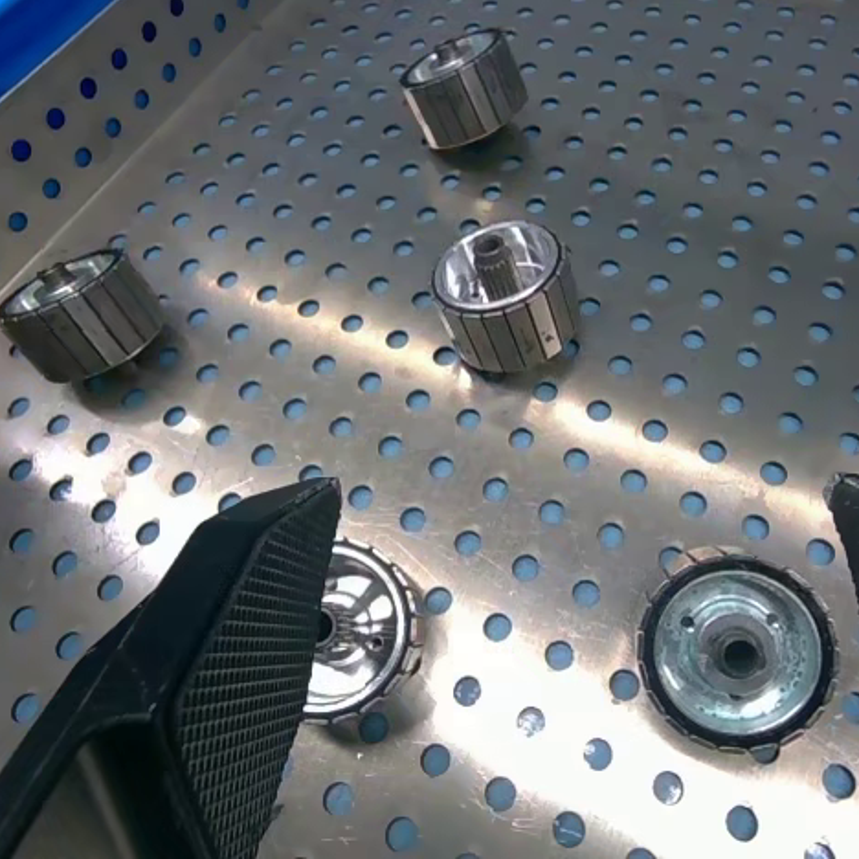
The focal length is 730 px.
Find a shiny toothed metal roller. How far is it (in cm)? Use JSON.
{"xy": [465, 89], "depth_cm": 23.4}
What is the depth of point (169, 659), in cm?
6.1
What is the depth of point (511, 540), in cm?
18.7
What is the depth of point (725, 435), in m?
0.197
